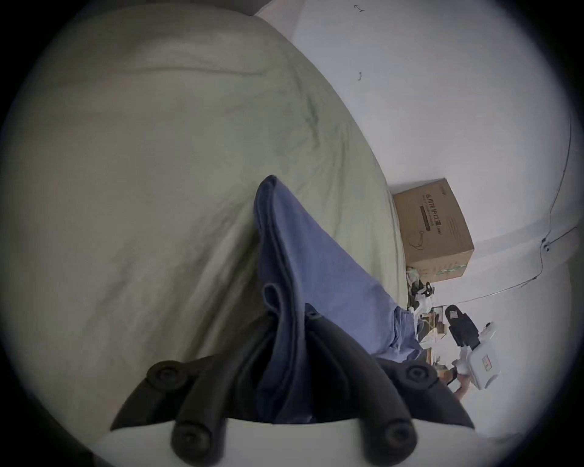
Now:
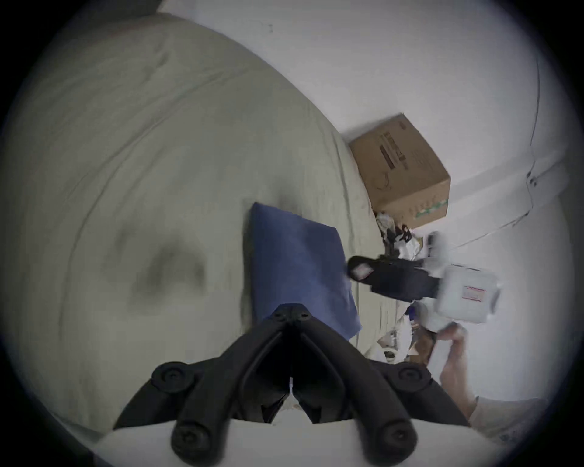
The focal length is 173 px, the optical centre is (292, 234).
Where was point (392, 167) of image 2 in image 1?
[428, 229]
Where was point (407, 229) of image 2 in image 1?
[429, 286]
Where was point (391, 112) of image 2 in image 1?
[436, 176]
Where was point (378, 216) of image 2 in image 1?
[408, 270]
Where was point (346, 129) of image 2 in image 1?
[395, 183]
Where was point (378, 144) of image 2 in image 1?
[419, 204]
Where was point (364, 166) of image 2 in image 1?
[404, 222]
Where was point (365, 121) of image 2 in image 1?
[412, 179]
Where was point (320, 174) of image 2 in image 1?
[388, 244]
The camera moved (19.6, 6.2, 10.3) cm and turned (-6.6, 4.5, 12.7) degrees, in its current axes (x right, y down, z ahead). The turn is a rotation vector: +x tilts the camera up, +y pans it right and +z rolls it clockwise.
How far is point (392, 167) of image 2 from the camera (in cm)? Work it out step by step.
Match in image 1: (428, 229)
Lens distortion: too large to triangulate
Depth ≈ 85.2 cm
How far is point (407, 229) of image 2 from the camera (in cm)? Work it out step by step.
Match in image 1: (429, 286)
Lens distortion: too large to triangulate
Depth ≈ 76.3 cm
